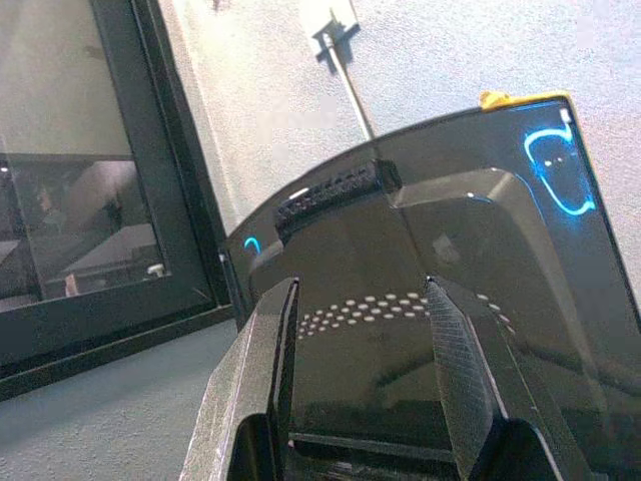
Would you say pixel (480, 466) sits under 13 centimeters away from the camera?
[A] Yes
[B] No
[A]
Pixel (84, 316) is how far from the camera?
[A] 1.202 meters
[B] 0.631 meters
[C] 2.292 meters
[B]
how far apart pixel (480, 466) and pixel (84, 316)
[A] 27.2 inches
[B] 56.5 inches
[A]
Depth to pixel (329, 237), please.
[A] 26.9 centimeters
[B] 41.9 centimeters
[B]
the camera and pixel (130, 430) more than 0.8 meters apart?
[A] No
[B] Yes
[A]
